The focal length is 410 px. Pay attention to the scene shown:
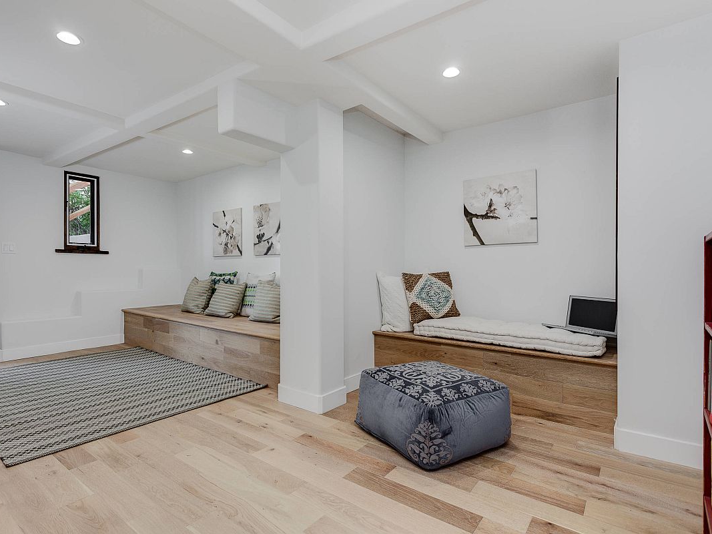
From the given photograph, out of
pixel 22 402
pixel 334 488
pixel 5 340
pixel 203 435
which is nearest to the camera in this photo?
pixel 334 488

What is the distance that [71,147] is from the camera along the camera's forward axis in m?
4.11

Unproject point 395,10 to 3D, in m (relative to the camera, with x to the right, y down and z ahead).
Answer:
(0.18, -1.22, 1.95)

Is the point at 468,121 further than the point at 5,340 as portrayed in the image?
No

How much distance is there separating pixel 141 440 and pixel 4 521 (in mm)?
790

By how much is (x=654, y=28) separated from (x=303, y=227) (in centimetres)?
227

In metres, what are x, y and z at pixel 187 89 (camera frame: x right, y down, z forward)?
(-1.22, -1.28, 2.91)

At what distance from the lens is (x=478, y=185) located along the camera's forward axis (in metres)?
3.57

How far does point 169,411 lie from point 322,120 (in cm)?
230

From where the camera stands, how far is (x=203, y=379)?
360 cm

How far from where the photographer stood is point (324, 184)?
9.42ft

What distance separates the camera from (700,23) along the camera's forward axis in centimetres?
211

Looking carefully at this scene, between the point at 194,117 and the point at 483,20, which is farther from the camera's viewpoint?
the point at 194,117

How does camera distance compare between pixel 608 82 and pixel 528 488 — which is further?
pixel 608 82

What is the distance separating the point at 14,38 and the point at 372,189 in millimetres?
2524

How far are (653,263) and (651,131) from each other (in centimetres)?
69

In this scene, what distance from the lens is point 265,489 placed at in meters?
1.85

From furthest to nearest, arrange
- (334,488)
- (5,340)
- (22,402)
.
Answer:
(5,340)
(22,402)
(334,488)

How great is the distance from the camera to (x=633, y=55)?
2.26m

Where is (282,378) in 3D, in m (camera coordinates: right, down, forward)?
(-0.56, 0.85, 3.08)

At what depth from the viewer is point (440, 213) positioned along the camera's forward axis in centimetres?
379

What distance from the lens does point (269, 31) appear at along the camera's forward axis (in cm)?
206

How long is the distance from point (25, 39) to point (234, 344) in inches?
102
